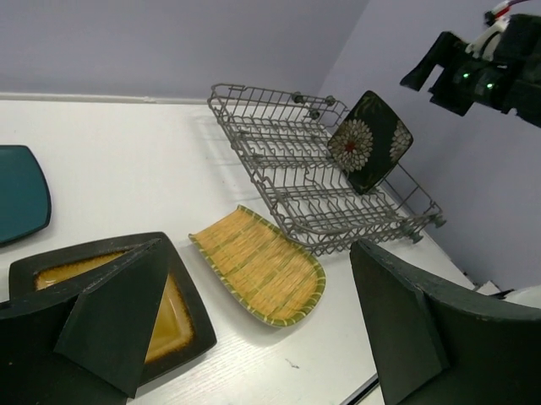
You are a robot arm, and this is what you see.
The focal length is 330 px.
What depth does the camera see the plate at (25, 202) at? 443 mm
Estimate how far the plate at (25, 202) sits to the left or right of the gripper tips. left by 328 mm
